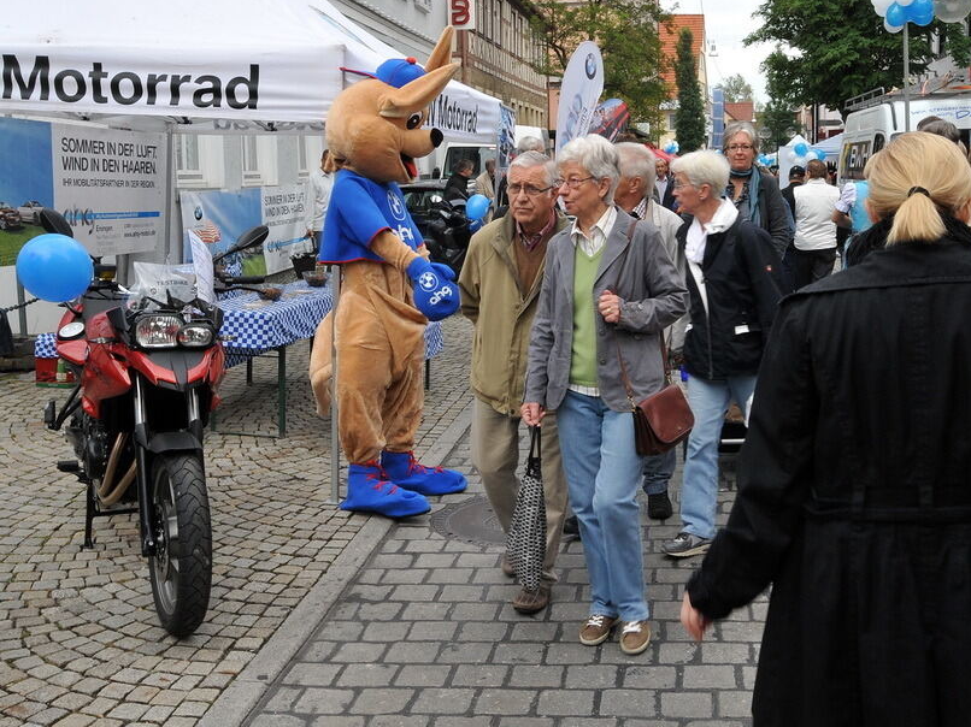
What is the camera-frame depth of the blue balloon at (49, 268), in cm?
483.6
